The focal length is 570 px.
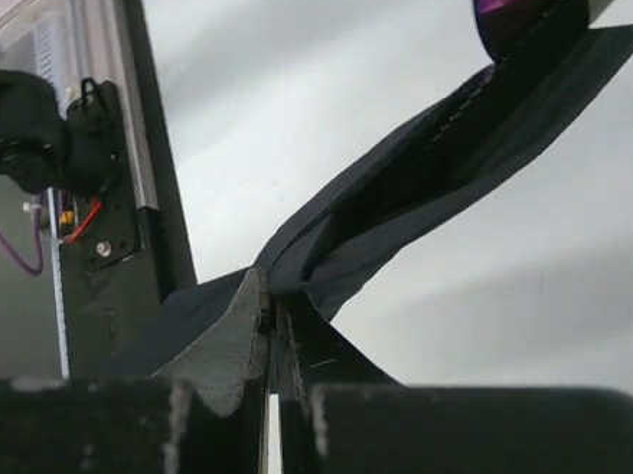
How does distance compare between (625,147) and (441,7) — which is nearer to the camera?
(625,147)

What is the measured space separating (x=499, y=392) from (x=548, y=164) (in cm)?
37.9

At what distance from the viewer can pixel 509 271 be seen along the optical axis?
1.239 feet

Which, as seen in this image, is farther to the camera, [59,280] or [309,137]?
[59,280]

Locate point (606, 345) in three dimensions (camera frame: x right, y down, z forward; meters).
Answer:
(0.171, 0.064, 0.345)

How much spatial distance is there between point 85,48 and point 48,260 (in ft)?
0.81

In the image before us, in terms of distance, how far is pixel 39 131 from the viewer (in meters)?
0.45

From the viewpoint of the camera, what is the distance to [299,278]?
0.13m

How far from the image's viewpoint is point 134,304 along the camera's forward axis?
0.51m

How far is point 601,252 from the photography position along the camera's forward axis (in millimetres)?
356

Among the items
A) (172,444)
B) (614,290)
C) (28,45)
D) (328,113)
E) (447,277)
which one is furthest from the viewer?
(28,45)

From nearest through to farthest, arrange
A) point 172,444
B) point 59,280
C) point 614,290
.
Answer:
1. point 172,444
2. point 614,290
3. point 59,280

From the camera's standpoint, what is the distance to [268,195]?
47.5 centimetres

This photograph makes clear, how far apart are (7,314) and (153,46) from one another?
1.074 feet

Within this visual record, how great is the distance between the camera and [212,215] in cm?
49.7

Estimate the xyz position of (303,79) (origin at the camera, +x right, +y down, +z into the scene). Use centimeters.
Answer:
(-1.2, -13.7, 48.6)

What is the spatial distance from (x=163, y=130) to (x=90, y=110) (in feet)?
0.33

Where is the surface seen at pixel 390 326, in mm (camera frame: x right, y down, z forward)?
(51, 63, 405)

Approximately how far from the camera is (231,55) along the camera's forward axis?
0.53 m

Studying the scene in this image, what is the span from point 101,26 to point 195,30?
0.14 meters

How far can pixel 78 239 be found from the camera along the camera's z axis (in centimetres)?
55.2

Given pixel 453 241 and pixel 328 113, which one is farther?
pixel 328 113

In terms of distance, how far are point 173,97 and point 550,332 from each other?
399 millimetres
